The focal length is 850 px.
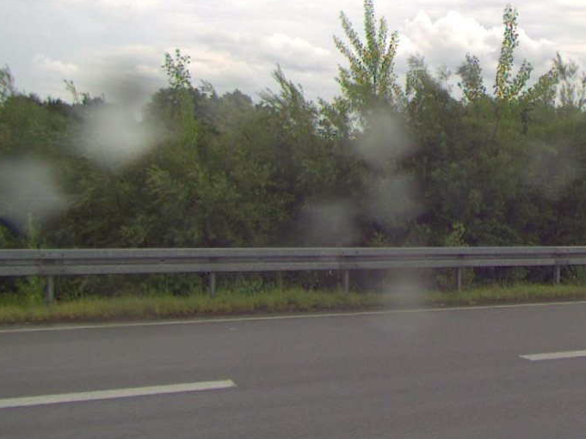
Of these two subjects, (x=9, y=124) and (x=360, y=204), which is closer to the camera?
(x=9, y=124)

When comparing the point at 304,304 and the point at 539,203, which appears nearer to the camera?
the point at 304,304

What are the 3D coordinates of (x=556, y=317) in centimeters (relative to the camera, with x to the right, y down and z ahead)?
(334, 120, 1041)

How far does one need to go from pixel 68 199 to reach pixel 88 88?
2245 mm

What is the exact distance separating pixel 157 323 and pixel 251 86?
10.0 meters

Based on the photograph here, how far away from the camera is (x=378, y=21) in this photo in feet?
66.4

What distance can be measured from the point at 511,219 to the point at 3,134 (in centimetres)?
1051

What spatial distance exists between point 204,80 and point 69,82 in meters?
2.74

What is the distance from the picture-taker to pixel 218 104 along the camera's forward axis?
65.1 ft

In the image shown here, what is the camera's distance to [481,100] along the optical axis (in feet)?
58.2

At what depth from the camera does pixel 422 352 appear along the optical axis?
8.11 m

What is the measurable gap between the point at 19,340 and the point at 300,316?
10.0ft

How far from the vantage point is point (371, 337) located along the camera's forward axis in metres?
8.92

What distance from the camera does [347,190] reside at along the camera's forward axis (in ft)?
60.7

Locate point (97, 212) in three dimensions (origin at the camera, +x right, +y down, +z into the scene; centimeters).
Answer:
(-348, -14, 1623)

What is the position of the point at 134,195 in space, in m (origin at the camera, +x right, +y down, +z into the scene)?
(-2.79, -0.42, 15.96)

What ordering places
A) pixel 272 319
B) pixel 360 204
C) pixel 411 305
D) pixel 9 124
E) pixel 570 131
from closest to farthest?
1. pixel 272 319
2. pixel 411 305
3. pixel 9 124
4. pixel 360 204
5. pixel 570 131

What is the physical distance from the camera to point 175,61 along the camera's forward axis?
16.0m

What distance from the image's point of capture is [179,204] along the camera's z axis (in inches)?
604

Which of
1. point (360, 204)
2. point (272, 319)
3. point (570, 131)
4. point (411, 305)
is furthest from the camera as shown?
point (570, 131)

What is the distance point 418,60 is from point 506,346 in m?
12.0

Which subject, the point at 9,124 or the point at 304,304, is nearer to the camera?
the point at 304,304

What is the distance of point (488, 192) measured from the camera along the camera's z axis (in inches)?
701
